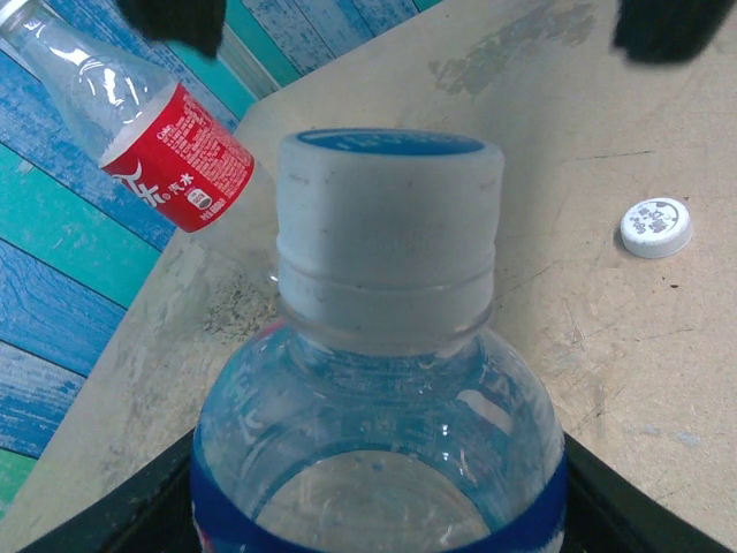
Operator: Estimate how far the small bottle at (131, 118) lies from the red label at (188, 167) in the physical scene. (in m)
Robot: Roughly 0.04 metres.
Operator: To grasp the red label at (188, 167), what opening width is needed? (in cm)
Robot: About 6 centimetres, judging by the image.
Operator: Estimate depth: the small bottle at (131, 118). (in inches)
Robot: Approximately 10 inches.
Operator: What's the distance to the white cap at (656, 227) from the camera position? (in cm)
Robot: About 21 centimetres.
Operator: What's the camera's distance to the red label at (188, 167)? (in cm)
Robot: I'd say 26 centimetres.
